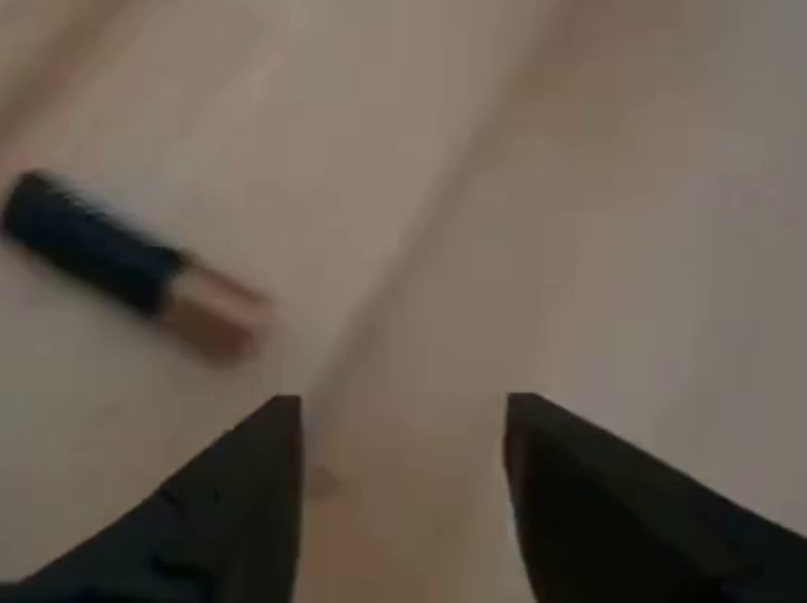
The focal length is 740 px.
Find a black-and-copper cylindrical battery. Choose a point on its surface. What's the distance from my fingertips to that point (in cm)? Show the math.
Where the fingertips would meet: at (398, 428), depth ≈ 11.0 cm
Black-and-copper cylindrical battery: at (104, 254), depth ≈ 12.6 cm
Ahead = object depth − fingertip depth = 12.6 − 11.0 = 1.6 cm
Right of the fingertips ≈ -4.8 cm
Down from the fingertips ≈ -2.7 cm
Straight-line distance = √(ahead² + right² + down²) = √(1.6² + (-4.8)² + (-2.7)²) = 5.7 cm
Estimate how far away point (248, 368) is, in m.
0.138
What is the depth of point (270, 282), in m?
0.142
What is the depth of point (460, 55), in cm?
15.9
